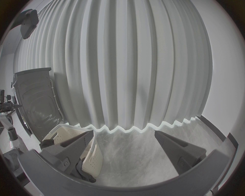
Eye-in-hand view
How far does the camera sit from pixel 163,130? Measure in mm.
Approx. 767 mm

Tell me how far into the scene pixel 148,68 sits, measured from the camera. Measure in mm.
Approx. 553 mm

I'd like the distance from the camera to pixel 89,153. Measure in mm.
Approx. 244 mm

